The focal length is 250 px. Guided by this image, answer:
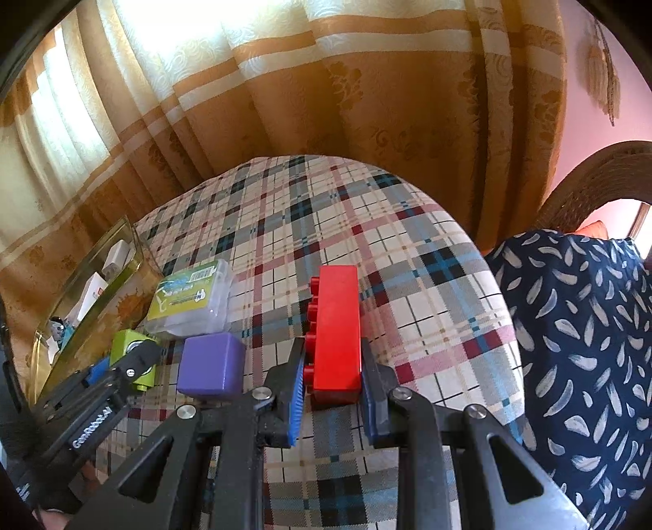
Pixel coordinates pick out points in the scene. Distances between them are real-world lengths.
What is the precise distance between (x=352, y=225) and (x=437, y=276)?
7.7 cm

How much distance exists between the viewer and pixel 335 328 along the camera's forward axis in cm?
10.6

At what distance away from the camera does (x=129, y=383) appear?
0.113 m

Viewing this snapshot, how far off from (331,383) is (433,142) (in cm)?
42.0

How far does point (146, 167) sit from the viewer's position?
1.495 ft

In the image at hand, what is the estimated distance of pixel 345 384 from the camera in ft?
0.298

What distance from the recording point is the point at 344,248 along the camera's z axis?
0.174m

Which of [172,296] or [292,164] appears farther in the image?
[292,164]

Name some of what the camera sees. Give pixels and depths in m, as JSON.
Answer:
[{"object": "red brick", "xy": [336, 326], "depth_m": 0.107}, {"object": "green block", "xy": [124, 341], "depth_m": 0.135}]

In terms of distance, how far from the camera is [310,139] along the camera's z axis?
390mm

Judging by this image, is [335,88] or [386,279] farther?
[335,88]

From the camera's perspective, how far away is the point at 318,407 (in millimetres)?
114

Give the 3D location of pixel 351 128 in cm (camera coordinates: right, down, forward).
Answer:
(3.5, -23.2, 33.1)

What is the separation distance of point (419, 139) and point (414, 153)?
0.027 m

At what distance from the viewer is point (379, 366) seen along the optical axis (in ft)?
0.310

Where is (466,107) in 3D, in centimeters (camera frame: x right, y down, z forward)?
(18.8, -23.7, 24.2)

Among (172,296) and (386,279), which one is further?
(172,296)

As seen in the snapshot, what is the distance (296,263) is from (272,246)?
0.036 meters
